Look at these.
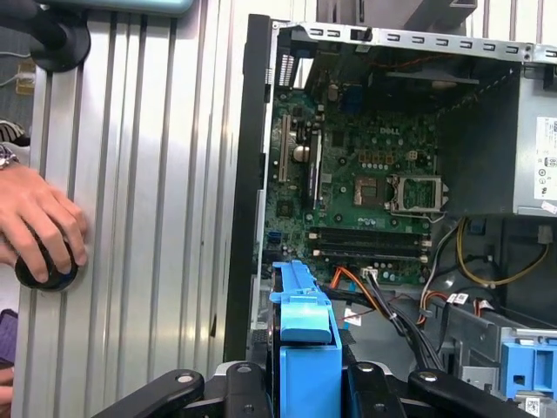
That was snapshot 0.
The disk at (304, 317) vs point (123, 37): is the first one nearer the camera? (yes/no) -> Yes
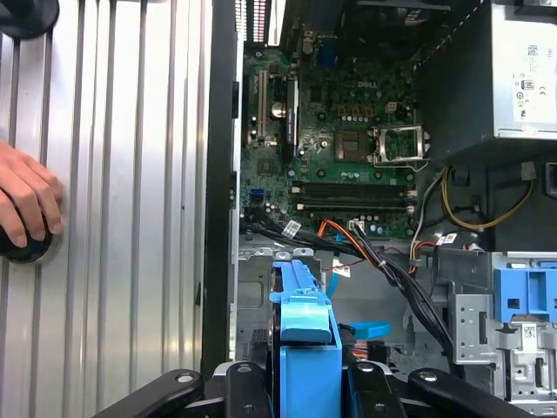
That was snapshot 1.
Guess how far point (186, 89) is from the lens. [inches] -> 18.0
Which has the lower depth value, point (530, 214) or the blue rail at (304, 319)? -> blue rail at (304, 319)
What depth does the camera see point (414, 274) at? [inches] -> 16.5
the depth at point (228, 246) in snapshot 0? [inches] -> 18.3
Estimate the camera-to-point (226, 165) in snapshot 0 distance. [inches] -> 18.4
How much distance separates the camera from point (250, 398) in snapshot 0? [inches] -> 3.6
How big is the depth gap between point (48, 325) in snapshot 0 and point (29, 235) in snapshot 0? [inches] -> 2.7
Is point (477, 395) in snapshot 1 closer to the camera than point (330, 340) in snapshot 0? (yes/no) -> Yes
